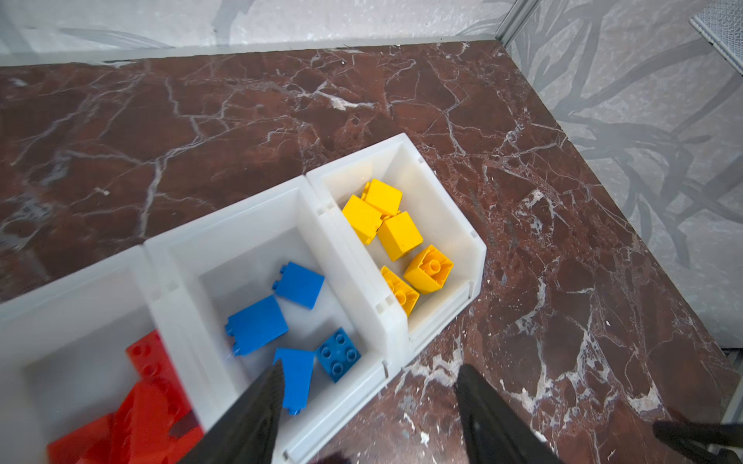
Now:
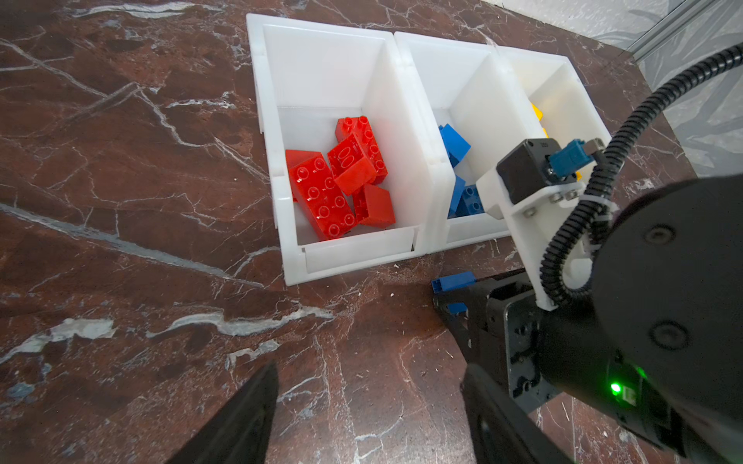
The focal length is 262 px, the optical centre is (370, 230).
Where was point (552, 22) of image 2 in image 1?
[411, 34]
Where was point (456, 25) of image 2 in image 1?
[291, 98]
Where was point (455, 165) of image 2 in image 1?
[311, 310]
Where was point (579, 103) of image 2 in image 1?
[428, 187]
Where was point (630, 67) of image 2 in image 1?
[500, 58]
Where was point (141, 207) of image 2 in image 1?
out of view
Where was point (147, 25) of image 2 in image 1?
out of view
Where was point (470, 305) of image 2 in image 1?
out of view
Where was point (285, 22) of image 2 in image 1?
out of view
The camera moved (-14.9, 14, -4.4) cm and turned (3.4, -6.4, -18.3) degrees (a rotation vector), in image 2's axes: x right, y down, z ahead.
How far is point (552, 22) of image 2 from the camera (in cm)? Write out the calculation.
Match in image 1: (411, 34)
Lens distortion: small, but non-square pixels can throw off triangulation
Depth by eye ≈ 56.0 cm
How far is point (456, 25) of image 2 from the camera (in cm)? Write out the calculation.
Match in image 1: (291, 98)
Lens distortion: small, but non-square pixels can throw off triangulation
Depth by eye ≈ 41.4 cm
